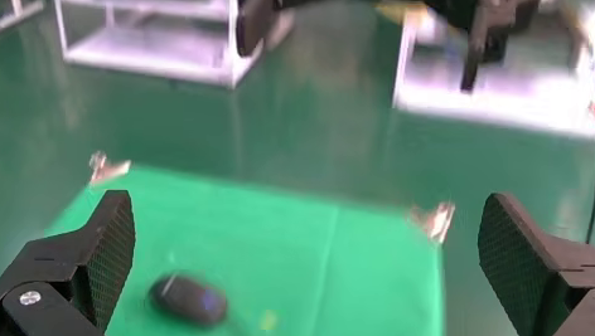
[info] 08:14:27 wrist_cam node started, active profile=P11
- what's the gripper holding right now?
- nothing, it's empty
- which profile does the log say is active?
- the active profile is P11.
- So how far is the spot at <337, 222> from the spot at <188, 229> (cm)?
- About 21.9 cm, straight-line.
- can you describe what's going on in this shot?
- a bright green cloth is spread out with shiny clips at two of its corners, and a dark computer mouse sits on it. behind it there's a dark green floor with white shelf-like frames, and some dark shapes hang into the top of the view. black gripper fingers show at the left and right edges.
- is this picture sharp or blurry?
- mostly blurry
